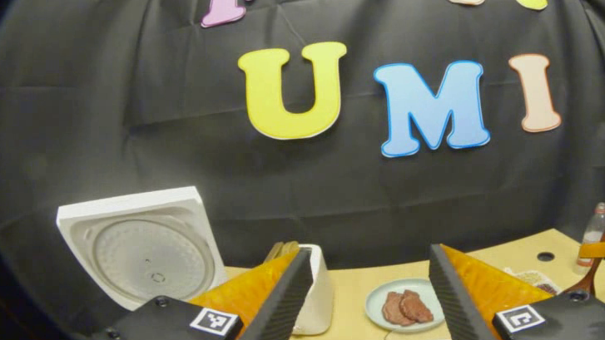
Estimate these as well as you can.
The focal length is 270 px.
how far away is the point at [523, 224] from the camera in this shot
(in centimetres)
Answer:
It's roughly 72.1 cm from the lens.
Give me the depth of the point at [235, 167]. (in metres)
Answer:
0.901 m from the camera.
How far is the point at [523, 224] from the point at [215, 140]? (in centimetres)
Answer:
Approximately 117.4 cm.
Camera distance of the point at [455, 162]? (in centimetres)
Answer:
Around 75.0 cm.
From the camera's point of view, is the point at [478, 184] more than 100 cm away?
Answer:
no
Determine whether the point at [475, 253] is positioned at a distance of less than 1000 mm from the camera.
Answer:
yes
